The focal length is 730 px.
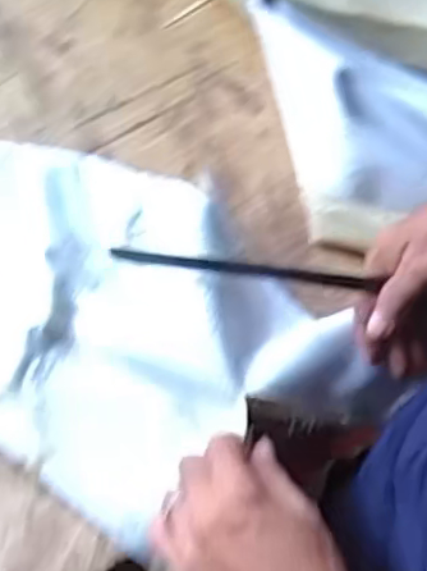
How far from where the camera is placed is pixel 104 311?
563 mm

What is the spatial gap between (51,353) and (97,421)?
59 mm

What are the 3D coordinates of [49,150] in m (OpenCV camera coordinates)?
(-0.137, -0.112, 0.593)

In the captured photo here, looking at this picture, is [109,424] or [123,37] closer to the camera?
[109,424]

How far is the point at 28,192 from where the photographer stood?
57.2 centimetres

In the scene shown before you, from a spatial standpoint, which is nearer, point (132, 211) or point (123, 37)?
point (132, 211)

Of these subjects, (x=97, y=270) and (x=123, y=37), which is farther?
(x=123, y=37)

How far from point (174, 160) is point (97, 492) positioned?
0.276 m

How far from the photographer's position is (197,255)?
54.2cm

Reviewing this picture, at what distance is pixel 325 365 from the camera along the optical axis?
0.559 m

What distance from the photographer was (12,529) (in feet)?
1.663

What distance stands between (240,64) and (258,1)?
0.065 metres

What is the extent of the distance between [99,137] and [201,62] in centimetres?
13.1

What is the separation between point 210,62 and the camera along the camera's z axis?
683 millimetres

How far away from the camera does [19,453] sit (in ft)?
1.714

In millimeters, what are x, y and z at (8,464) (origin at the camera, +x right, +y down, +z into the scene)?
(-143, 122, 519)

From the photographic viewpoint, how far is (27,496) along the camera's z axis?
514mm

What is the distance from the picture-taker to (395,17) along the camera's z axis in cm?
62.7

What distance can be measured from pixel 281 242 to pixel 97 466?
22.6cm

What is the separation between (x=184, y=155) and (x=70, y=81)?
0.137 meters

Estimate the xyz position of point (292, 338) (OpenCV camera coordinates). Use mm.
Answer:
(55, 36, 557)
